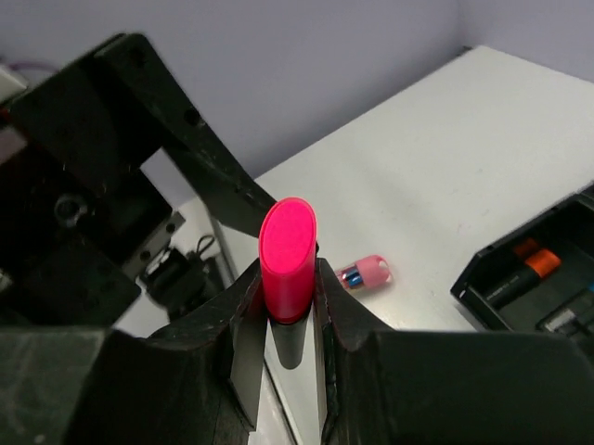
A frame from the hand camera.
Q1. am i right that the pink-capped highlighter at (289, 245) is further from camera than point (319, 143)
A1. No.

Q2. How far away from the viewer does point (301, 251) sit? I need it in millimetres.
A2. Approximately 104 mm.

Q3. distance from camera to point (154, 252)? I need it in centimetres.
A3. Approximately 20.3 cm.

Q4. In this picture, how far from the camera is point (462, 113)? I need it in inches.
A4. Approximately 26.9 in.

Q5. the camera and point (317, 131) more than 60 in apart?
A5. No.

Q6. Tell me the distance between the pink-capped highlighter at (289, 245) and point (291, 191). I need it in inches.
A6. Approximately 24.3 in.

